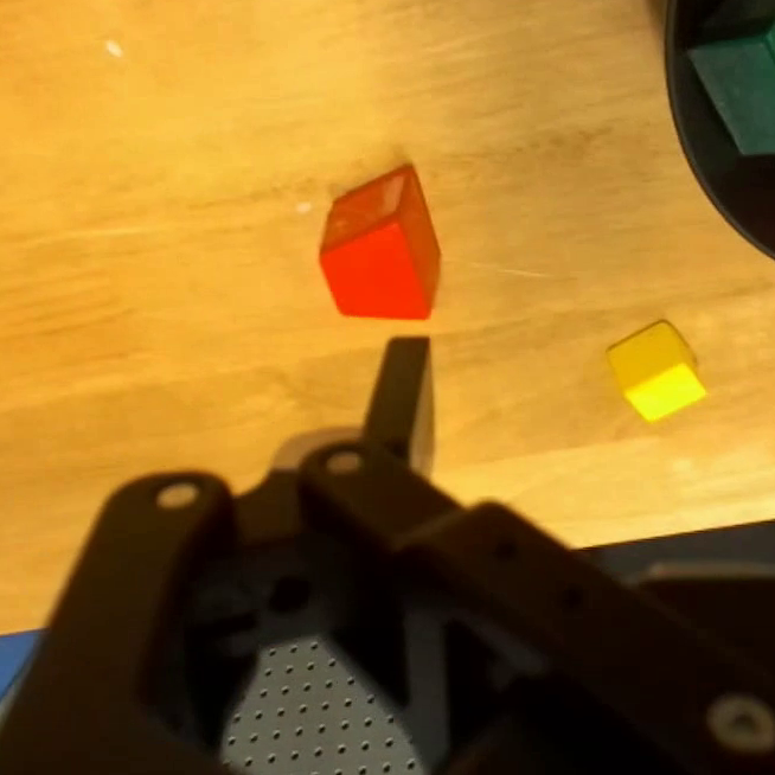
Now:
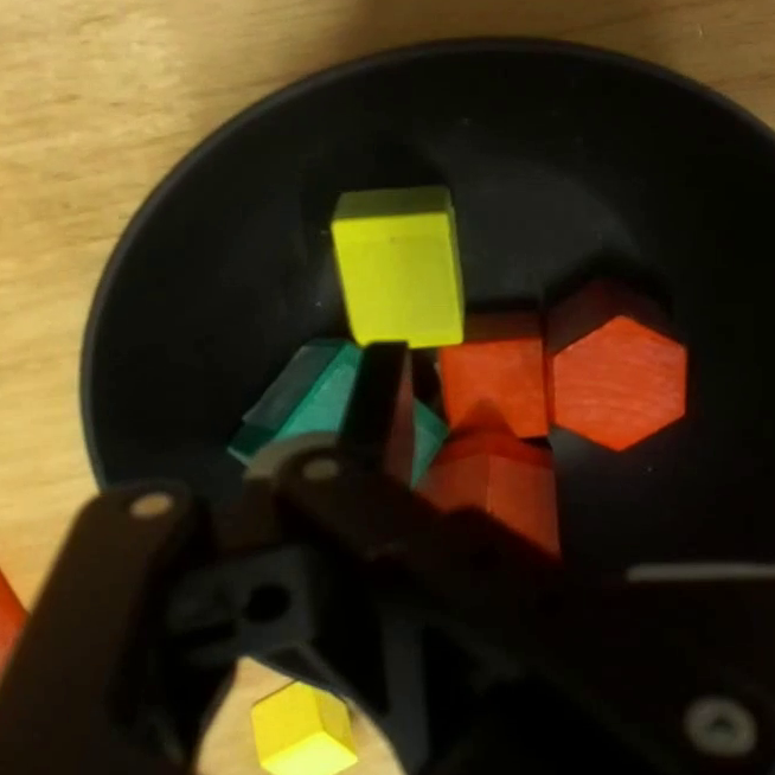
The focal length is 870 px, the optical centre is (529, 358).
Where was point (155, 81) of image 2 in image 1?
out of view
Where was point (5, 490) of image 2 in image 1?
[447, 121]
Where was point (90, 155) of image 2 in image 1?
out of view
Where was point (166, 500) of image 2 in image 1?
on the gripper
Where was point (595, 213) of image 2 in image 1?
out of view
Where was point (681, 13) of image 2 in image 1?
out of view
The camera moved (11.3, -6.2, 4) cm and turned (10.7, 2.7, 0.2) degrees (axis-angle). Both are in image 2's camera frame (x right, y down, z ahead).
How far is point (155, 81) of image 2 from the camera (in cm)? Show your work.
In image 1: out of view, so can't triangulate
Depth ≈ 20.9 cm
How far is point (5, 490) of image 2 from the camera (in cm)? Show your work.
In image 1: (447, 121)
Lens distortion: small
Corrected for the turn = (447, 121) rotated by (-10.7, -2.7, -0.2) degrees = (408, 289)
Parallax in x = 408 - 5 = 403 px
Pixels from centre = 408 - 529 = -121 px
Depth = (focal length * move right - pixels from centre * move ahead) / parallax = (870 * 11.3 - (-121) * 4) / 403 = (9831 - (-484)) / 403 = 10315 / 403 = 25.6 cm
